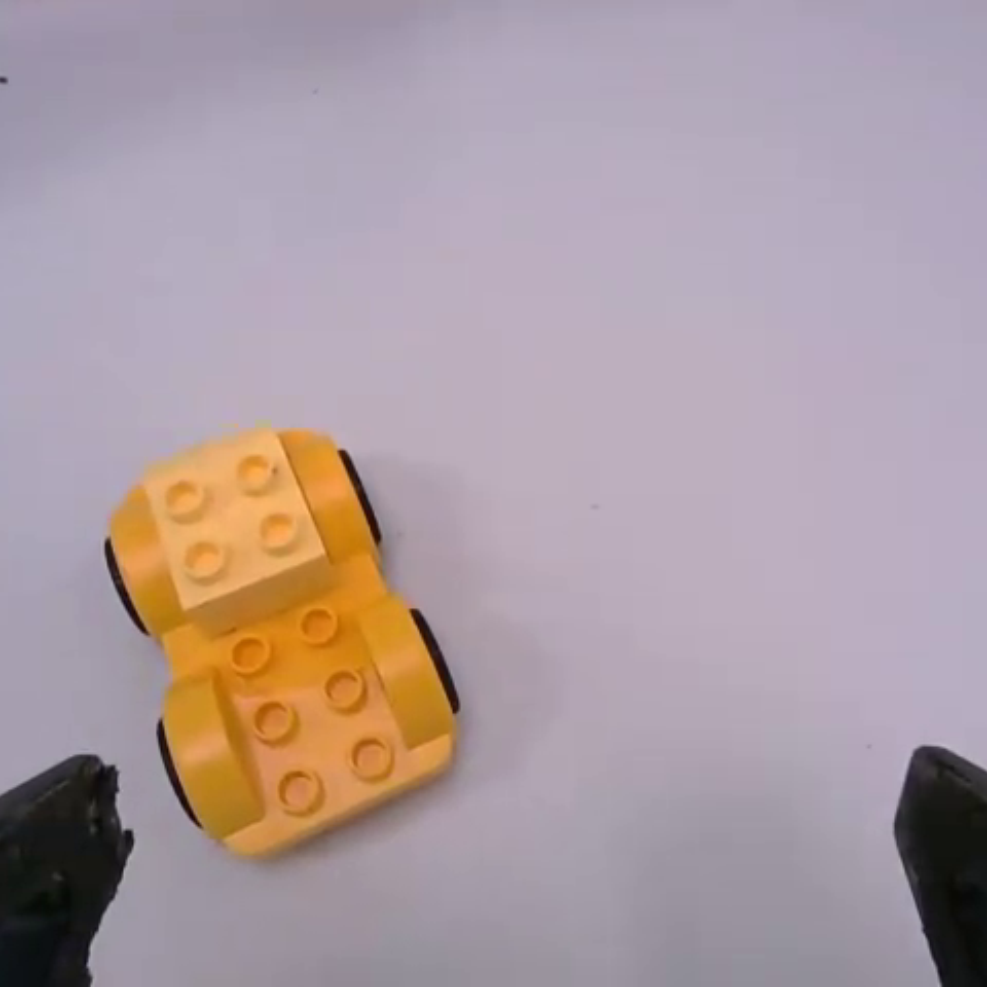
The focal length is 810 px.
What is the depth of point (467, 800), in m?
0.185
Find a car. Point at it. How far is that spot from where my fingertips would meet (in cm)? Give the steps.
Where the fingertips would meet: pixel (510, 798), depth ≈ 9.5 cm
Car: pixel (315, 737), depth ≈ 17.1 cm
Ahead = object depth - fingertip depth = 17.1 - 9.5 = 7.6 cm
Right of the fingertips ≈ -4.1 cm
Down from the fingertips ≈ 1.5 cm
Distance = √(ahead² + right² + down²) = √(7.6² + (-4.1)² + 1.5²) = 8.8 cm
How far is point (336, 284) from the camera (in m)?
0.258
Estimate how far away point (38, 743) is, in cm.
18.9
